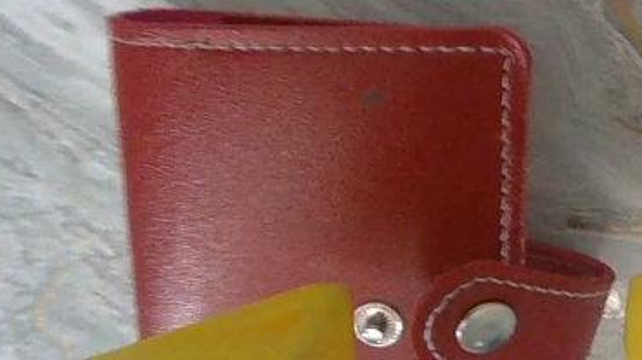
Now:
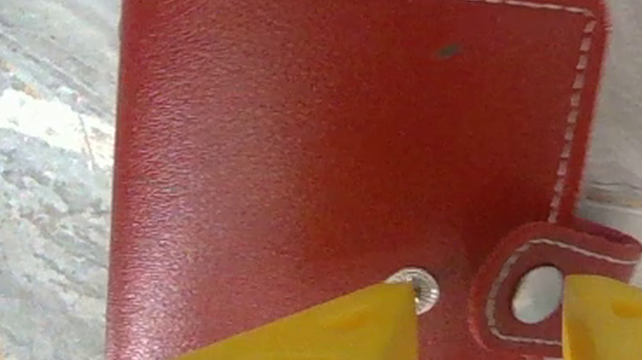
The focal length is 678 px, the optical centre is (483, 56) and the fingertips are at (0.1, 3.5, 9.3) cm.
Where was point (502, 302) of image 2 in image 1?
[449, 334]
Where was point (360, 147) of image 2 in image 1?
[315, 193]
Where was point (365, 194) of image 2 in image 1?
[323, 234]
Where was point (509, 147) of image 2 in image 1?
[451, 184]
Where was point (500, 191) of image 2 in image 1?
[447, 227]
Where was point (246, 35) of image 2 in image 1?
[203, 100]
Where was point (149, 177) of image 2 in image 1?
[147, 227]
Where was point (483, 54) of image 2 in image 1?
[409, 99]
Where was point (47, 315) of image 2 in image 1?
[109, 345]
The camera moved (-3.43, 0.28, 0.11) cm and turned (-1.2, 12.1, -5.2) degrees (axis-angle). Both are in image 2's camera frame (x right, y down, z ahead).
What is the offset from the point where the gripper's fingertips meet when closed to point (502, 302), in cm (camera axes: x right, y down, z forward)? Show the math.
Same point in image 1: (449, 334)
Lens distortion: small
Without the rotation = (449, 334) rotated by (1.2, -12.1, 5.2) degrees = (277, 317)
Parallax in x = 277 - 502 = -225 px
Pixels from centre = 277 - 483 = -206 px
Depth = (focal length * move right - pixels from centre * move ahead) / parallax = (678 * (-3.43) - (-206) * 0.11) / (-225) = (-2325.54 - (-22.66)) / (-225) = -2302.88 / (-225) = 10.2 cm
Right of the camera = (x - centre x) * depth / focal length = (502 - 483) * 10.2 / 678 = 0.3 cm
Down from the camera = (y - centre y) * depth / focal length = (302 - 56) * 10.2 / 678 = 3.7 cm
Offset = (right, down, depth) - fingertips = (0.3, 3.7, 10.2) - (0.1, 3.5, 9.3) = (0.2, 0.2, 0.9) cm
Between the fingers? maybe
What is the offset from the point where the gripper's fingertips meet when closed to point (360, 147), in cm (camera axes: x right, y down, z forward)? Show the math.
Same point in image 1: (315, 193)
Lens distortion: small
Without the rotation = (315, 193) rotated by (1.2, -12.1, 5.2) degrees = (141, 165)
Parallax in x = 141 - 360 = -219 px
Pixels from centre = 141 - 483 = -342 px
Depth = (focal length * move right - pixels from centre * move ahead) / parallax = (678 * (-3.43) - (-342) * 0.11) / (-219) = (-2325.54 - (-37.62)) / (-219) = -2287.92 / (-219) = 10.4 cm
Right of the camera = (x - centre x) * depth / focal length = (360 - 483) * 10.4 / 678 = -1.9 cm
Down from the camera = (y - centre y) * depth / focal length = (147 - 56) * 10.4 / 678 = 1.4 cm
Offset = (right, down, depth) - fingertips = (-1.9, 1.4, 10.4) - (0.1, 3.5, 9.3) = (-2.0, -2.1, 1.1) cm
Between the fingers? no
